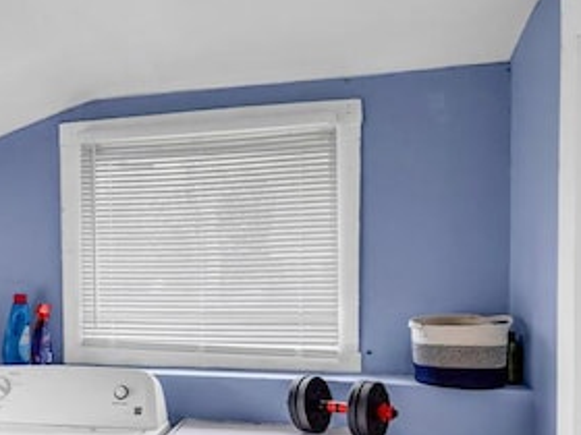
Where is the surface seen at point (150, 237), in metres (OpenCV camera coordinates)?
(-0.56, 0.08, 2.48)

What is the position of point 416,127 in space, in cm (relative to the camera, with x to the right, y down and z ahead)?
(41, -31, 244)

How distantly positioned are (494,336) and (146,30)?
1427 mm

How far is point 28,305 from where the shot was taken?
7.90 ft

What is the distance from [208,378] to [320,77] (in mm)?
1169

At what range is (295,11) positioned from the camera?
6.43ft

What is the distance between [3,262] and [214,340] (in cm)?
95

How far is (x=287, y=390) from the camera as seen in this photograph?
218 centimetres

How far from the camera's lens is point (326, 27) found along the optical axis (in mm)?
2090

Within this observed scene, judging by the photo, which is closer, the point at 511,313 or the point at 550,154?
the point at 550,154

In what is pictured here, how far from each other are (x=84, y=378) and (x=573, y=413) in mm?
1419

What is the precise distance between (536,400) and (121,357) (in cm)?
143

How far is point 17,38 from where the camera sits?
1.81m

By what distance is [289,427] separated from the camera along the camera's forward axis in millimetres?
2131

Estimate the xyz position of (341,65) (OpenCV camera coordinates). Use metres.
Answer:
(0.15, -0.52, 2.38)

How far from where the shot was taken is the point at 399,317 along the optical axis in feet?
7.82

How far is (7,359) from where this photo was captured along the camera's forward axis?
2.29m

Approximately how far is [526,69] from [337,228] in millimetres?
753

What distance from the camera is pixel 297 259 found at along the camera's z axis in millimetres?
2431

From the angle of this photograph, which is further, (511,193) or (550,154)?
(511,193)
